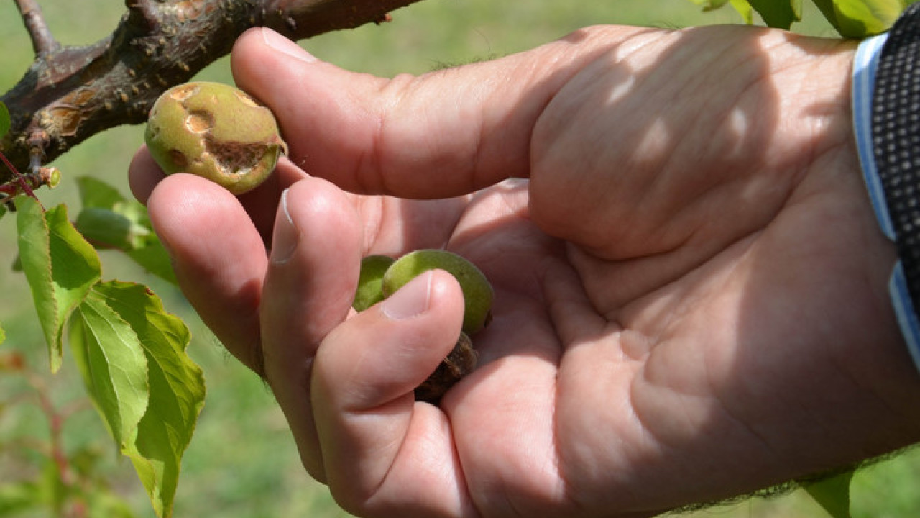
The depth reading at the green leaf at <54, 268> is 0.264 m.
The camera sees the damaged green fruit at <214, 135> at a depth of 0.299 m.
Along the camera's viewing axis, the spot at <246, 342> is 0.319 m out.
